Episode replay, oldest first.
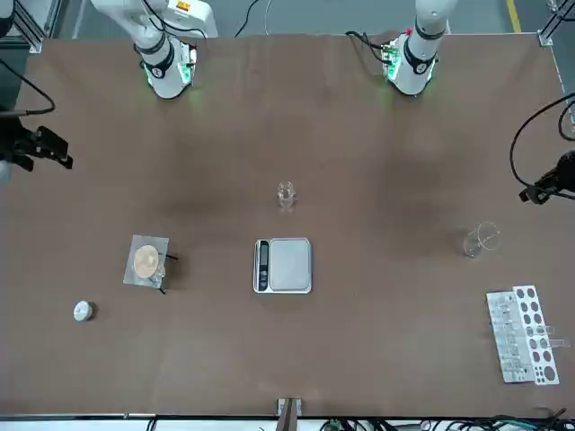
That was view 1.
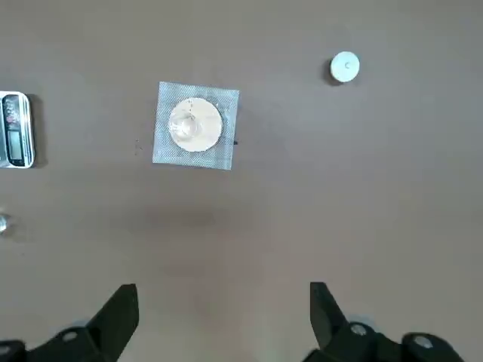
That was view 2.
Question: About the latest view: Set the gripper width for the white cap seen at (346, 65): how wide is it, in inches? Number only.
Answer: 2.0

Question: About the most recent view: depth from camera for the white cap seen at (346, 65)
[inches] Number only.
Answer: 20.5

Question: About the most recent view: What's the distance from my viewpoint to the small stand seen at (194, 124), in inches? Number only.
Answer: 17.9

